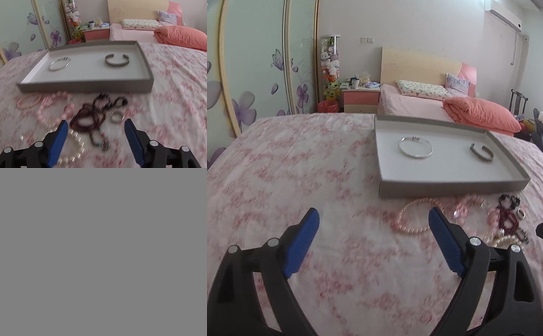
Query: How far would I have to move to get from the tray located at (85, 87) to pixel (113, 23) in a straight line in centimetres? Tell me briefly.
Result: Roughly 206.5 cm in a straight line.
Query: Give me the range from the camera to pixel (75, 131). Measure in centimetres. Tell me briefly.
Result: Around 16.5 cm.
Query: How far apart, point to point, are pixel (180, 108) and pixel (167, 85) in centimetres? Tell me briefly.
Result: That's roughly 6.4 cm.
